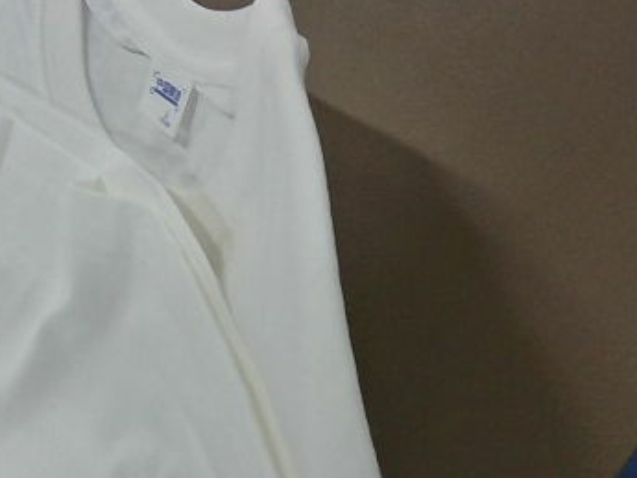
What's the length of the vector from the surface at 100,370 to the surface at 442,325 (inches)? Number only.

5.3

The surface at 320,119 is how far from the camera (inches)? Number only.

13.2

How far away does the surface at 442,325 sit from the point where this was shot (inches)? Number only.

12.7

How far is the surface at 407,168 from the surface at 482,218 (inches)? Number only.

1.3

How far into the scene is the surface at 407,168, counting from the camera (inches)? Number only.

12.8

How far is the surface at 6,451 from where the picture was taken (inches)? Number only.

14.1

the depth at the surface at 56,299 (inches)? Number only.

13.6

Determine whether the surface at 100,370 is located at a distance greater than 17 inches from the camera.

no

